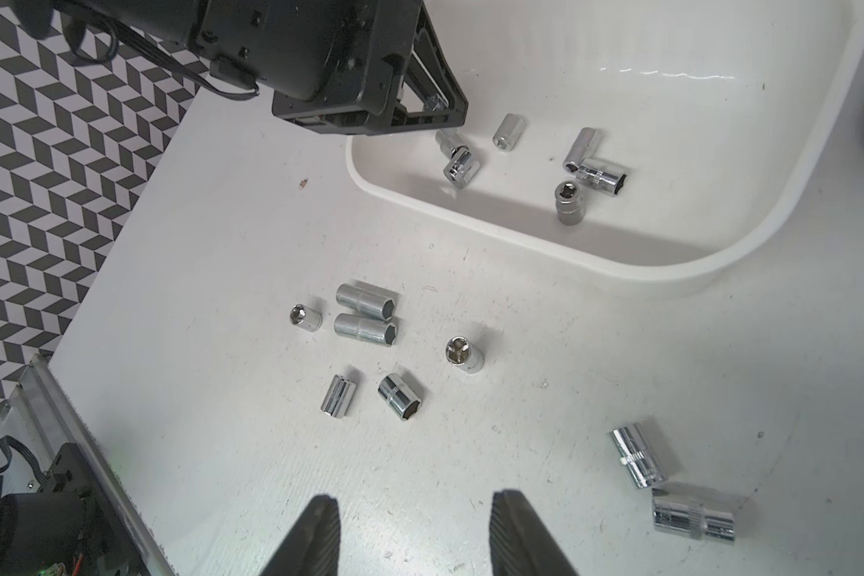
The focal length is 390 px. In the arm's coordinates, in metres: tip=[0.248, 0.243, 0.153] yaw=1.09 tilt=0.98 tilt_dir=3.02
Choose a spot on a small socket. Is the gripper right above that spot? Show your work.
Small socket: pixel (568, 193)
Where the gripper would land: (511, 486)
Offset right in the picture ~ 0.054 m
Offset up in the picture ~ 0.147 m
Picture right, in the arm's axes = (cos(yaw), sin(yaw)) = (cos(1.09), sin(1.09)) = (0.462, 0.887)
Picture up, in the arm's axes = (-sin(yaw), cos(yaw)) = (-0.887, 0.462)
Move = offset right * picture right + offset up * picture up = 0.054 * (0.462, 0.887) + 0.147 * (-0.887, 0.462) = (-0.105, 0.116) m
Goal = tip + move = (0.248, 0.243) + (-0.105, 0.116) = (0.143, 0.359) m
Distance to move = sqrt((-0.105)**2 + 0.116**2) = 0.156 m
Lined up (within 0.02 m)? 0.156 >= 0.02, so no
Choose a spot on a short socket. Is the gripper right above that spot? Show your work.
Short socket: pixel (304, 317)
Where the gripper would land: (511, 486)
Offset right in the picture ~ -0.137 m
Offset up in the picture ~ 0.105 m
Picture right, in the arm's axes = (cos(yaw), sin(yaw)) = (cos(1.09), sin(1.09)) = (0.462, 0.887)
Picture up, in the arm's axes = (-sin(yaw), cos(yaw)) = (-0.887, 0.462)
Move = offset right * picture right + offset up * picture up = -0.137 * (0.462, 0.887) + 0.105 * (-0.887, 0.462) = (-0.156, -0.073) m
Goal = tip + move = (0.248, 0.243) + (-0.156, -0.073) = (0.092, 0.170) m
Distance to move = sqrt((-0.156)**2 + (-0.073)**2) = 0.172 m
Lined up (within 0.02 m)? 0.172 >= 0.02, so no
